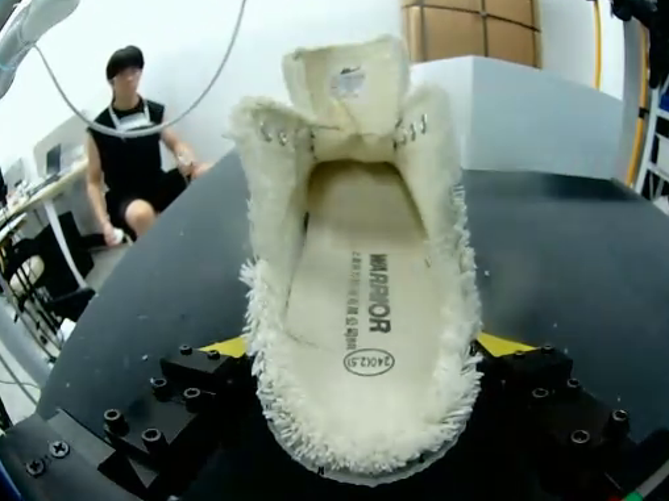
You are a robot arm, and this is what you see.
closer to viewer the insole at <365, 293> vs point <370, 410> ... point <370, 410>
the tongue at <347, 82> depth (from camera) (metres) ... 0.14
farther object (point <374, 49> | point <296, 401>) ... point <374, 49>
distance camera to point <468, 276> (metres) ... 0.09
straight-line distance the insole at <365, 293> to the tongue at <347, 82> (metres) ... 0.12
nearest to cam (point <296, 168>|point <565, 41>) ... point <296, 168>
viewer distance to point <445, 23> (metres) ... 0.95
